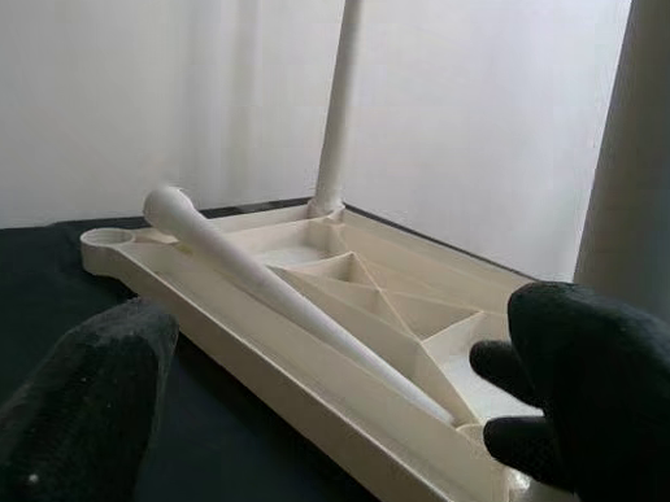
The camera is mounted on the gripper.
Need the closer of the point at 283,487 and the point at 252,88 to the camera. It's the point at 283,487.
Report the point-to-point distance between the point at 99,367 and the point at 252,88. Roughly is fine. My estimate is 0.71 m.
Depth estimate for the point at 140,286, please. Roughly is fine. It's roughly 0.41 m from the lens.
